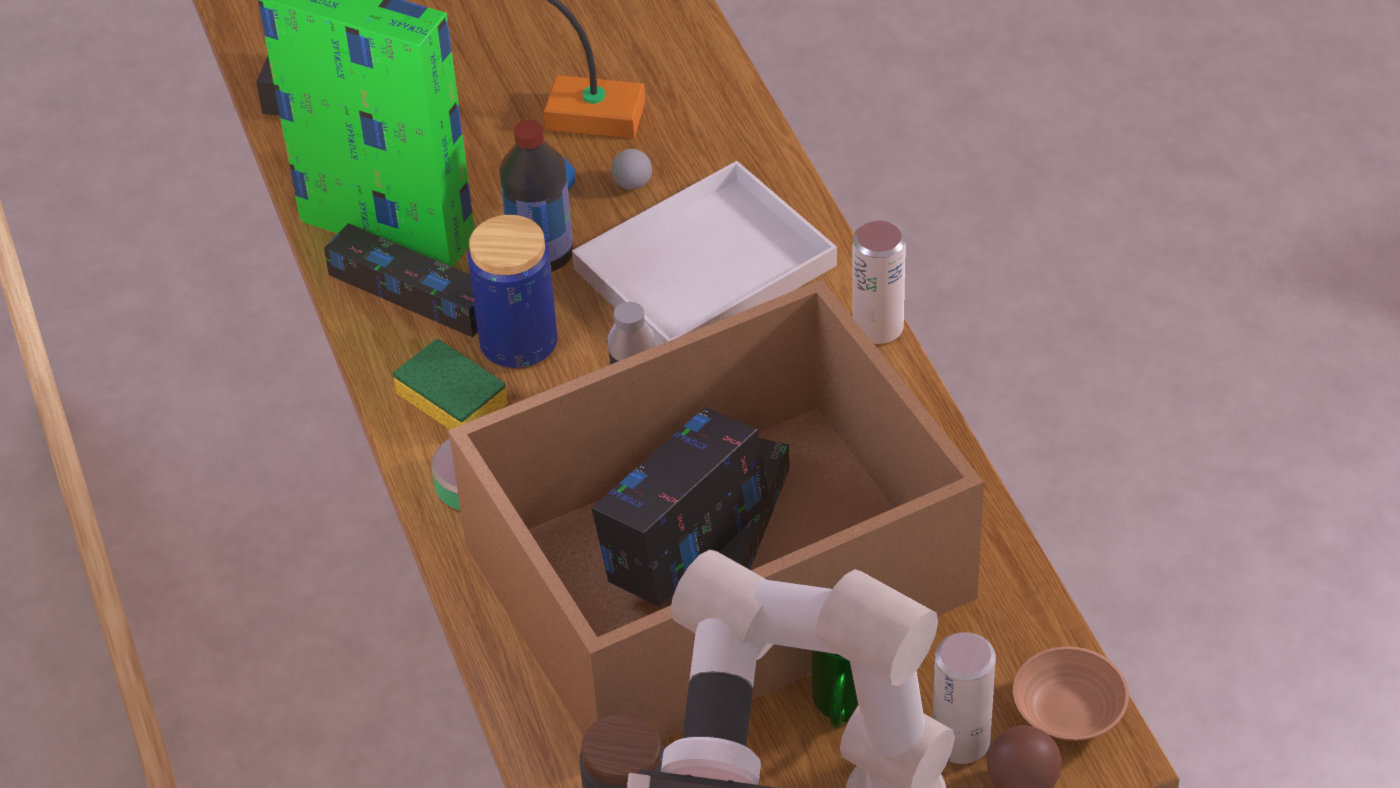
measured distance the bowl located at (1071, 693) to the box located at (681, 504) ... 0.40 meters
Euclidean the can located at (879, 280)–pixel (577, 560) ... 0.42 meters
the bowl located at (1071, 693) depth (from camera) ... 2.65 meters
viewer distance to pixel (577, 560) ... 2.78 meters
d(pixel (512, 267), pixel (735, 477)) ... 0.33 meters
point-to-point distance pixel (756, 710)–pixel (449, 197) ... 0.68 meters
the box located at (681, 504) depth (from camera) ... 2.65 meters
